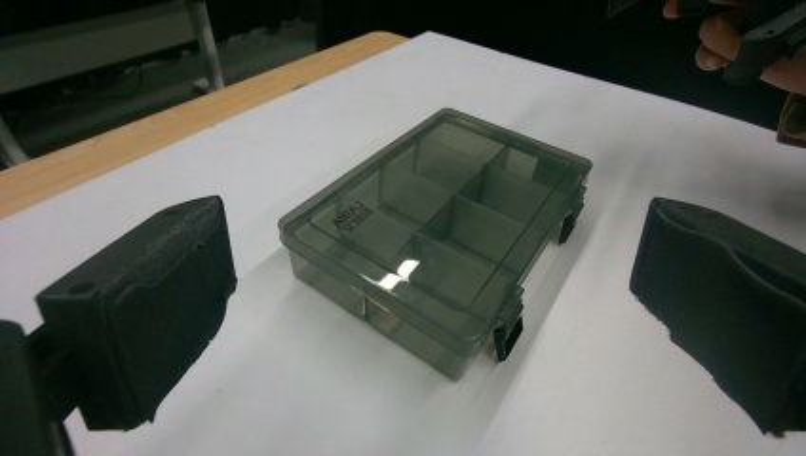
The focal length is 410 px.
What's the minimum gripper opening that fits around the box at x=415, y=242? Tell me briefly. -> The box at x=415, y=242 has a width of 5 inches.
